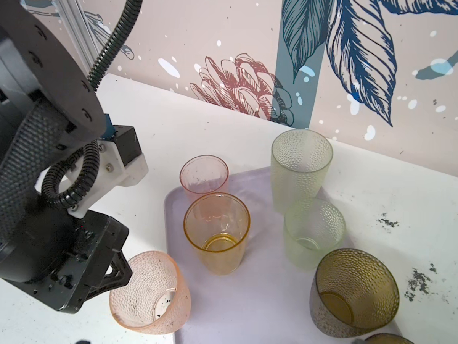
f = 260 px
1. How long would a straight line from the pale lilac tray at (x=248, y=340) to the amber tumbler at (x=355, y=294) be?
Around 5.6 inches
2. What's the depth of the amber tumbler at (x=355, y=294) in this frame?
Around 12.5 inches
3. To grasp the tall frosted tumbler at (x=301, y=149), what opening width is needed?
Around 2.8 inches
4. what depth is the tall frosted tumbler at (x=301, y=149) at
Around 15.3 inches
5. The pale lilac tray is how far from the camera?
Around 12.8 inches
